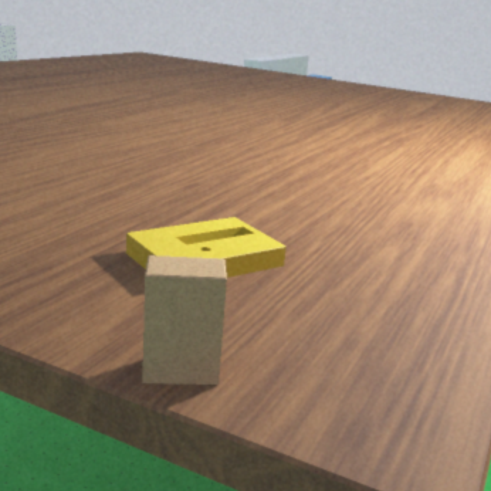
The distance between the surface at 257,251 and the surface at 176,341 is 0.154 meters.
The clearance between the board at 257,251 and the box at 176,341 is 0.085 meters.
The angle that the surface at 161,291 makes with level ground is 90 degrees.
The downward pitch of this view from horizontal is 21 degrees.
